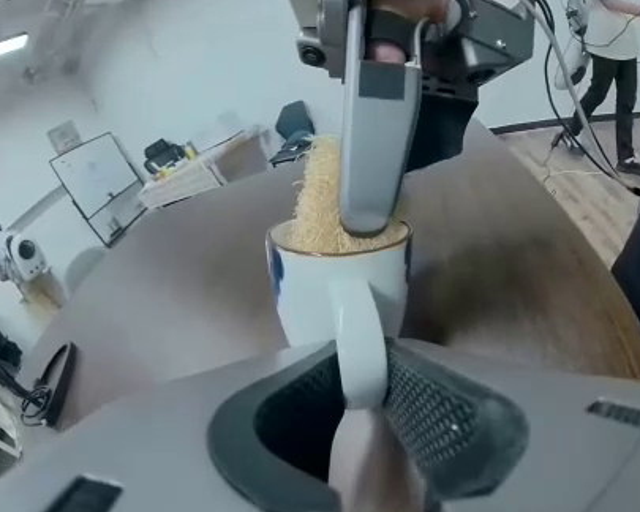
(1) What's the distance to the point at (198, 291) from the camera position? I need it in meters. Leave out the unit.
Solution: 0.331
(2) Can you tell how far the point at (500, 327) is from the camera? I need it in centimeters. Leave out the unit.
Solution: 13.6
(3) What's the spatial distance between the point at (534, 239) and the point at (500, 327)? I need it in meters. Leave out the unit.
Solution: 0.097
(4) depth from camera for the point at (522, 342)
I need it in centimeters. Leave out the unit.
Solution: 12.2
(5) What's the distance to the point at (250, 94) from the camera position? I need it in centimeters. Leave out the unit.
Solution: 215.1
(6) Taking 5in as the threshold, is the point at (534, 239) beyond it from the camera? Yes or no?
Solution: Yes
